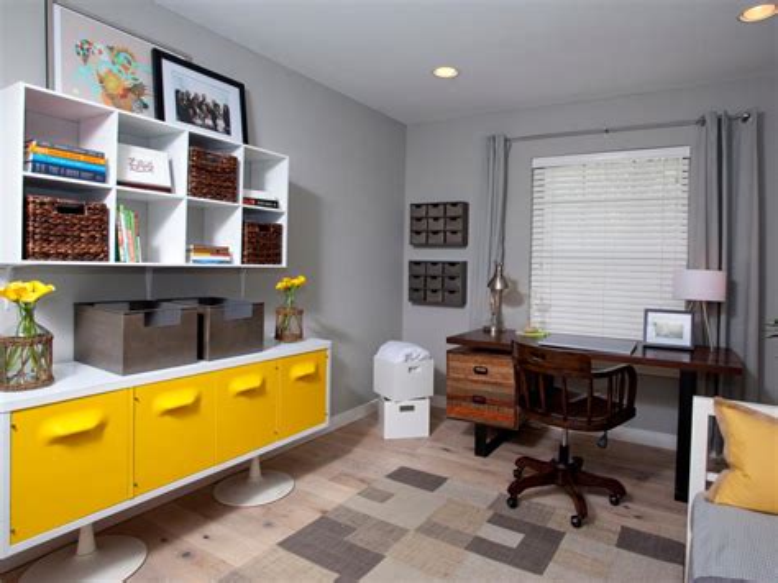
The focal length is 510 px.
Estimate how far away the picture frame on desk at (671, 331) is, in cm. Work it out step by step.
Opposite edges: (643, 328), (692, 328)
True span ≈ 30.3 cm
Span in the image = 692 - 643 = 49 px
Distance = focal length * true span / span in the image = 510 * 30.3 / 49 = 315.4 cm
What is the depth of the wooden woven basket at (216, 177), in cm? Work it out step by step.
Opposite edges: (213, 151), (213, 200)
True span ≈ 22.3 cm
Span in the image = 200 - 151 = 49 px
Distance = focal length * true span / span in the image = 510 * 22.3 / 49 = 232.1 cm
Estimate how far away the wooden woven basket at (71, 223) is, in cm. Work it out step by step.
Opposite edges: (23, 228), (109, 228)
True span ≈ 30.5 cm
Span in the image = 109 - 23 = 86 px
Distance = focal length * true span / span in the image = 510 * 30.5 / 86 = 180.9 cm
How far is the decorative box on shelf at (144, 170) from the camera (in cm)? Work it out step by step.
Opposite edges: (117, 168), (171, 168)
True span ≈ 22.1 cm
Span in the image = 171 - 117 = 54 px
Distance = focal length * true span / span in the image = 510 * 22.1 / 54 = 208.7 cm
